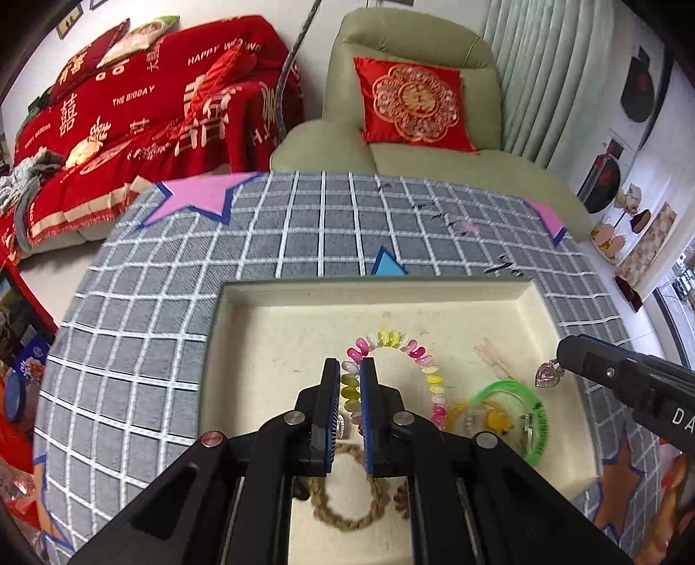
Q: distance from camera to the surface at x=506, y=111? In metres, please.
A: 0.867 metres
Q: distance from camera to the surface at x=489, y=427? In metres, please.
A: 0.162 metres
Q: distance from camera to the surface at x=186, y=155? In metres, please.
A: 0.593 metres
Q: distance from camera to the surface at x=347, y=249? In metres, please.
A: 0.271 metres
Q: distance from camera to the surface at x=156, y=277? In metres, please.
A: 0.227 metres
